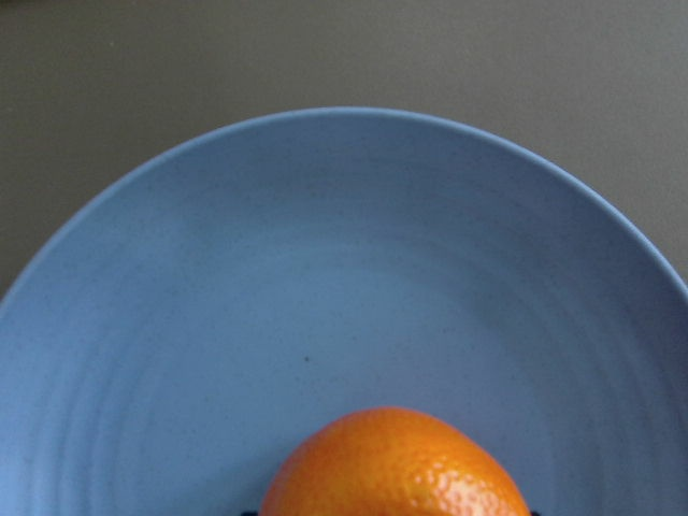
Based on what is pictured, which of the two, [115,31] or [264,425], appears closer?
[264,425]

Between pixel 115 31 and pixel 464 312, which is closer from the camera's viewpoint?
pixel 464 312

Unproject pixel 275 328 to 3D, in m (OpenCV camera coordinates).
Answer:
(-0.023, 0.024, 0.167)

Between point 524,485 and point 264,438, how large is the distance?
0.084 metres

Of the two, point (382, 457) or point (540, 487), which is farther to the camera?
point (540, 487)

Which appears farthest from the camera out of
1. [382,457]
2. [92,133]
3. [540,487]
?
[92,133]

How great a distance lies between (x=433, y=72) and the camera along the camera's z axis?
18.6 centimetres

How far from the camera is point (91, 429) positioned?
0.515ft

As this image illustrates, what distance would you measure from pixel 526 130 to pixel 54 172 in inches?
6.87

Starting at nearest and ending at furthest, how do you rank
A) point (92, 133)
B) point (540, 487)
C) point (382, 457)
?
point (382, 457), point (540, 487), point (92, 133)

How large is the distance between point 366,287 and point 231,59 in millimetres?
102

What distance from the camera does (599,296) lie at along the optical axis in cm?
15.3

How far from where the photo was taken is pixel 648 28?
0.613ft

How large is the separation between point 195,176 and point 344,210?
4.9cm

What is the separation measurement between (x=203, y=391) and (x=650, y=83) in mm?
194

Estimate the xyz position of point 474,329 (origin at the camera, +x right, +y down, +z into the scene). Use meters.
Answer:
(0.043, 0.024, 0.164)

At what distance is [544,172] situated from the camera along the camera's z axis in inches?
5.80

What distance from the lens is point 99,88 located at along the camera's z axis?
0.189 meters

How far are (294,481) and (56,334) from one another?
8.6 centimetres

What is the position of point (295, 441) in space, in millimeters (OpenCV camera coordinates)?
(-16, 60, 162)

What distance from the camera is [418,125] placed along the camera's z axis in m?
0.151

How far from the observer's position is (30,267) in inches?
5.69

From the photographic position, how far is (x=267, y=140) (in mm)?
155
